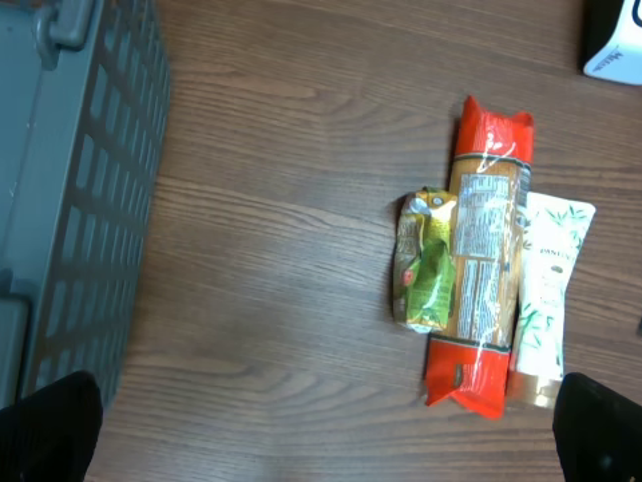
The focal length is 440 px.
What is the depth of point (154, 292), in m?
0.42
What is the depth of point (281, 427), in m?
0.42
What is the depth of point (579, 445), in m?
0.08
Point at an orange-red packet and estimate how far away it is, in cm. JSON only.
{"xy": [490, 174], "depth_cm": 41.9}
